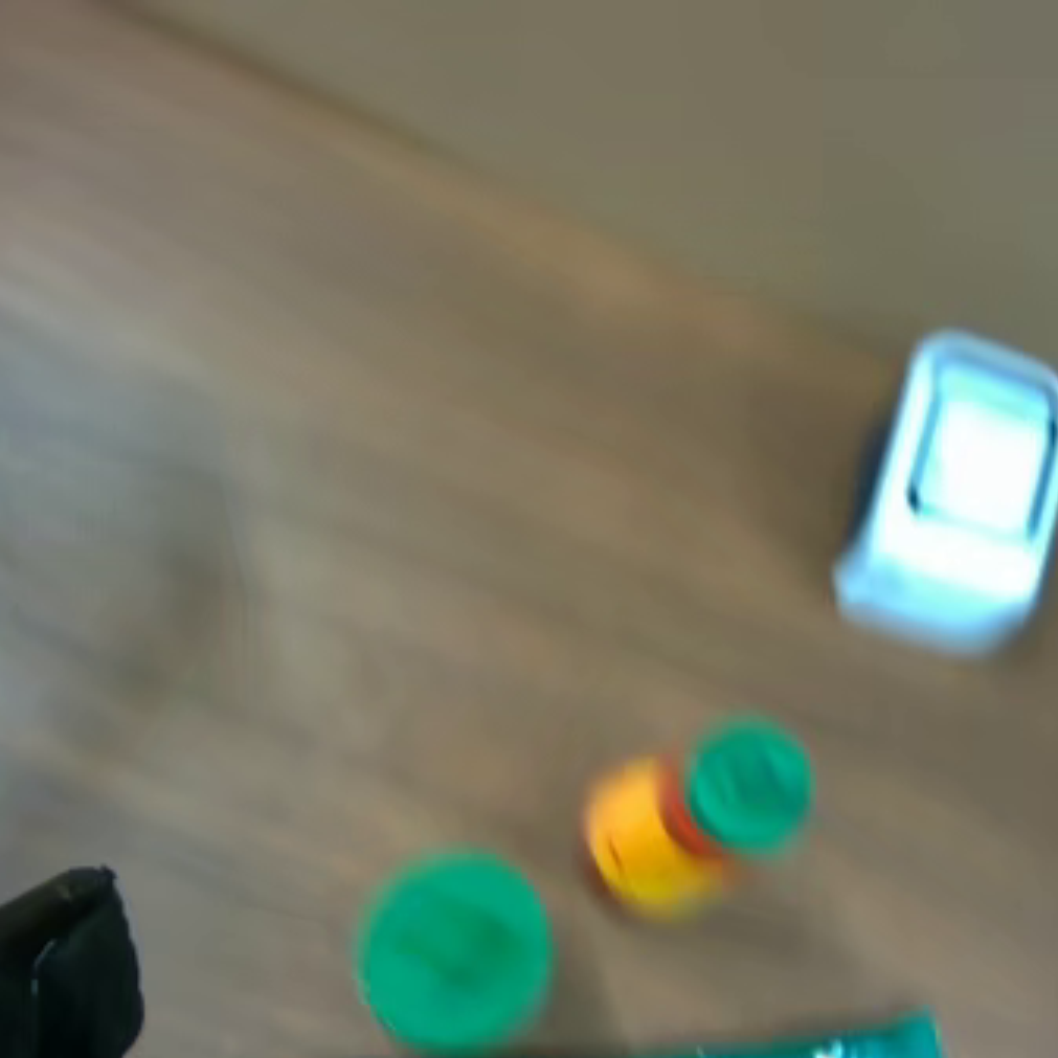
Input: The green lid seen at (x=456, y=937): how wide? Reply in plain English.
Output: The green lid seen at (x=456, y=937) is approximately 6.5 cm in width.
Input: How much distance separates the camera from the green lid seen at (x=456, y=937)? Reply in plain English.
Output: The z-distance from the camera to the green lid seen at (x=456, y=937) is 35.1 cm.
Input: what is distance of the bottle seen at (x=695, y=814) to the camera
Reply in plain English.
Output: In camera coordinates, the bottle seen at (x=695, y=814) has a depth of 32.5 cm.
